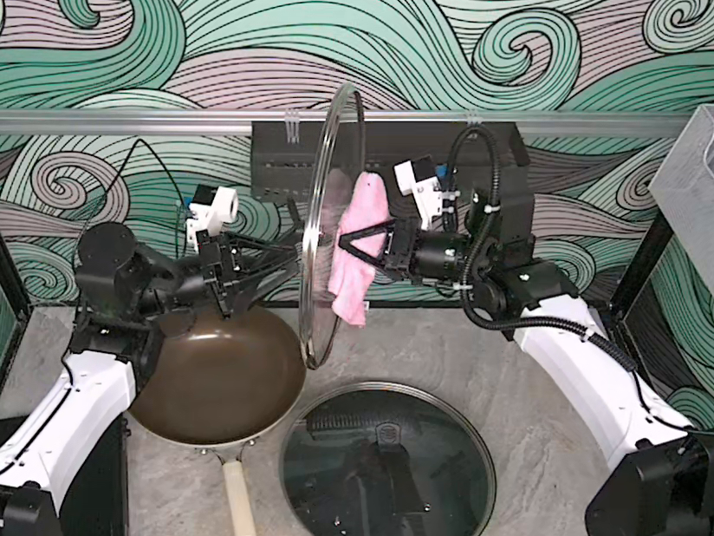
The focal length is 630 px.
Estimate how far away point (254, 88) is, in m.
0.971
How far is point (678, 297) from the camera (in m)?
1.107
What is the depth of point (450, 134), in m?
0.967
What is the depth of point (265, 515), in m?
0.952
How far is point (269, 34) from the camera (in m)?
0.888
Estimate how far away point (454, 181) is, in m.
0.749
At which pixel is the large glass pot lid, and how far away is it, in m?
(377, 473), 0.883 m
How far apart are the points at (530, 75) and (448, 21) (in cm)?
15.7
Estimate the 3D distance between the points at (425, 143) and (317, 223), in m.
0.504
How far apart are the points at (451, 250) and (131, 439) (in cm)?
60.2
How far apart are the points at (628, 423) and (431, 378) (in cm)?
58.6
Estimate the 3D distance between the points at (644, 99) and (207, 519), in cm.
92.1
